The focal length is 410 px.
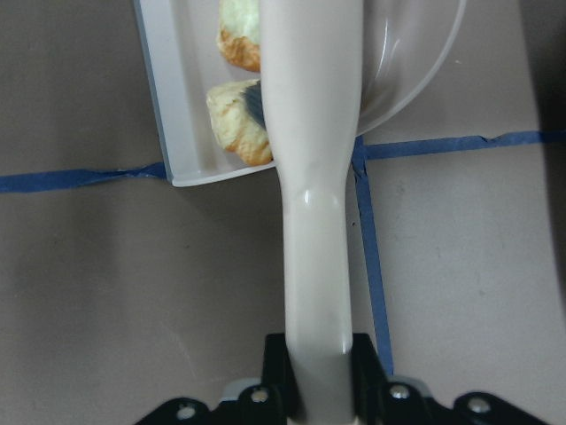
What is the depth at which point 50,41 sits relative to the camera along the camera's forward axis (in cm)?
22.2

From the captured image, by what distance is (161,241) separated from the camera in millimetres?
233

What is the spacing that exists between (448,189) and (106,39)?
236 mm

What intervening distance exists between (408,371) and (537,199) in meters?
0.163

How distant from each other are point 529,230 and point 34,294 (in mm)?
328

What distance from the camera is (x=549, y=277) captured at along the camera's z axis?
0.309 meters

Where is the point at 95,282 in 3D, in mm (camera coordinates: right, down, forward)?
(-102, 38, 223)

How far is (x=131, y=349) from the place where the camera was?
226 millimetres

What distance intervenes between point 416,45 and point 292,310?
17.2cm

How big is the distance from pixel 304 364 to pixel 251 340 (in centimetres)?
11.1

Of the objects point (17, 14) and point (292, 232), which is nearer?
point (292, 232)

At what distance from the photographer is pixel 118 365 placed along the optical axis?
0.224 meters

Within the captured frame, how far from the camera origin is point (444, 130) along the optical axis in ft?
0.949

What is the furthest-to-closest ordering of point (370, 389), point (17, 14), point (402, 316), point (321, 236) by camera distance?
1. point (402, 316)
2. point (17, 14)
3. point (321, 236)
4. point (370, 389)

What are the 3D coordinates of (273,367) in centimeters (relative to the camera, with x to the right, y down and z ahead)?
(-0.3, 5.0, 13.1)

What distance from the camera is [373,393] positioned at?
0.118m

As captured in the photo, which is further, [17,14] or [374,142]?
[374,142]

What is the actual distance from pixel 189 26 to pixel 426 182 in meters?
0.181

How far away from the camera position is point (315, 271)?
0.466 ft

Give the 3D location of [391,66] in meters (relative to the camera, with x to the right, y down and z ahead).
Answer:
(0.065, -0.087, 0.247)

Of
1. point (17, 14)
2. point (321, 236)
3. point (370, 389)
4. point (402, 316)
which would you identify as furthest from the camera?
point (402, 316)

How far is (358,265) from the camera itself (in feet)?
0.872

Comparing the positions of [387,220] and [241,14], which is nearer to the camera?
[241,14]
